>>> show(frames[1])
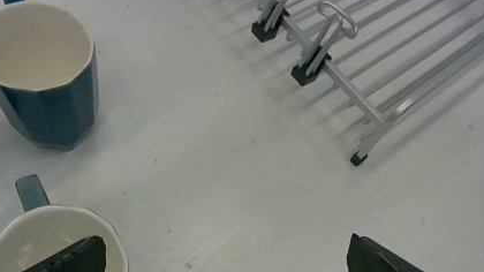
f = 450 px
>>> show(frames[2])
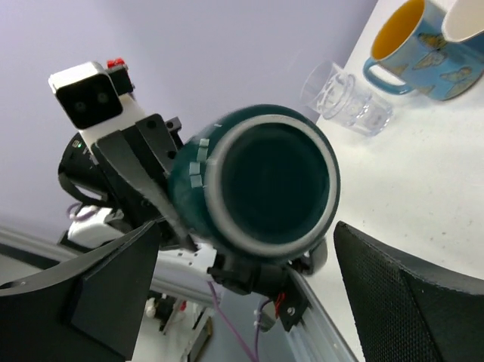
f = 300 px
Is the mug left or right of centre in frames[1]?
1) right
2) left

2

